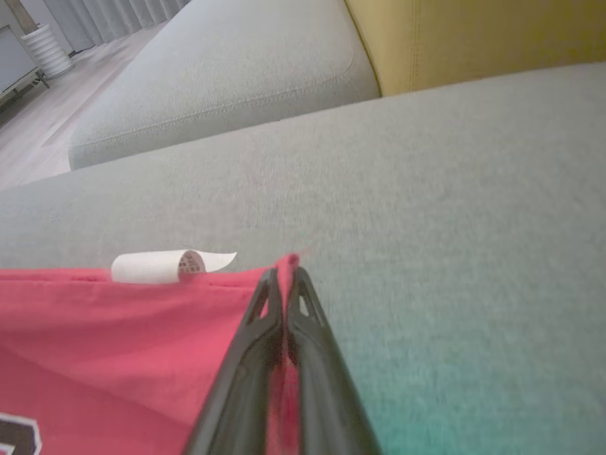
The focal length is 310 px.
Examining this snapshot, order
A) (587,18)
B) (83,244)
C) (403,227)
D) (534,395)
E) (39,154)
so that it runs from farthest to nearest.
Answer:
(39,154) → (587,18) → (83,244) → (403,227) → (534,395)

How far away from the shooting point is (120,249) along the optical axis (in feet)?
0.69

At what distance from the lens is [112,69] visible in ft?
7.62

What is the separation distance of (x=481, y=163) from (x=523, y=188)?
1.21 inches

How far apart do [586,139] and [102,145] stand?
60.8cm

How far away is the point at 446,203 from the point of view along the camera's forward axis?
184 mm

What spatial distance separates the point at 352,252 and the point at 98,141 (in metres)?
0.53

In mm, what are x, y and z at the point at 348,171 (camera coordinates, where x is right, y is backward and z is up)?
(31, -223, 39)

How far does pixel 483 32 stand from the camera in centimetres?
35.9

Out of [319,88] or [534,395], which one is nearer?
[534,395]

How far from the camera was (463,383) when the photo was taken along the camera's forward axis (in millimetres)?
119

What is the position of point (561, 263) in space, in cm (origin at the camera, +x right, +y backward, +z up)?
(11.8, -14.7, -1.7)

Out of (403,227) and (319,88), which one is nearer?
(403,227)

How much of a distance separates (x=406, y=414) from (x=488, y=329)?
51mm

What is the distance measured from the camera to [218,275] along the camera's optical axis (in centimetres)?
15.9

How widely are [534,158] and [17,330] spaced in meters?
0.33

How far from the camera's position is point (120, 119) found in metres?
0.51

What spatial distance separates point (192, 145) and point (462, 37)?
318mm

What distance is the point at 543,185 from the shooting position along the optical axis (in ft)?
0.60

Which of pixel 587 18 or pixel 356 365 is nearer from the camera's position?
pixel 356 365

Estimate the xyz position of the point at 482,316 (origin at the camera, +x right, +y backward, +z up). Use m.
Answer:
(0.077, -0.135, -0.039)

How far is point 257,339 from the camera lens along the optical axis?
74 mm

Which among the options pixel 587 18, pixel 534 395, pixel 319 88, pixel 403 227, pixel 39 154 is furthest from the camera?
pixel 39 154
